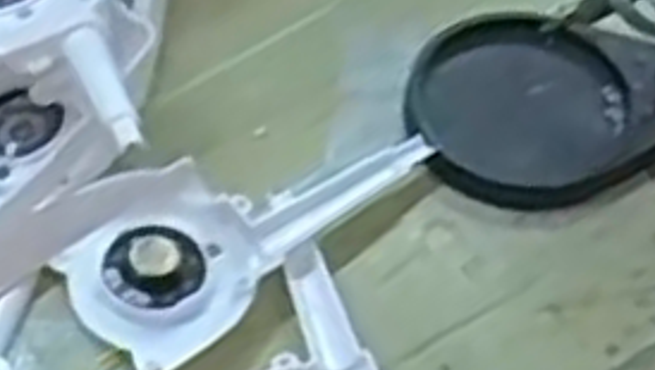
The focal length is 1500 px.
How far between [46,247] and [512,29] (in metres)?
0.159

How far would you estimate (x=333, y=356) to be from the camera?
39.9 centimetres

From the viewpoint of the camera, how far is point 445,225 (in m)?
0.435

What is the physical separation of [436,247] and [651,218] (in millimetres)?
62

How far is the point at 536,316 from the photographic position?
1.379ft

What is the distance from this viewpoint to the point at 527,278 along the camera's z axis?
1.402ft

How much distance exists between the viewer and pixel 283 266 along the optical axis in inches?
16.31

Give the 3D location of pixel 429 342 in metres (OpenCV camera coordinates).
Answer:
(0.027, 0.042, 0.411)

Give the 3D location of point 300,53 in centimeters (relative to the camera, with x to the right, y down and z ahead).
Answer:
(-0.9, -4.1, 46.9)

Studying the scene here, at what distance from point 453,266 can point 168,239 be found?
0.079 meters

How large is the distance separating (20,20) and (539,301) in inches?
6.39

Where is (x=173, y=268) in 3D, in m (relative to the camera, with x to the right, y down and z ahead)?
(-0.041, 0.023, 0.405)

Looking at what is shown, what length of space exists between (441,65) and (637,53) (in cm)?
5.7

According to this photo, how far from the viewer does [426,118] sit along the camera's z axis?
17.65 inches

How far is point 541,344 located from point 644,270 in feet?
0.128

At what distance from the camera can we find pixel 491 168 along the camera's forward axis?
443 millimetres

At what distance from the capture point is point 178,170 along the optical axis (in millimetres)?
421

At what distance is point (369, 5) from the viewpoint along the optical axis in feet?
1.587

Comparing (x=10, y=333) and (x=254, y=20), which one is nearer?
(x=10, y=333)
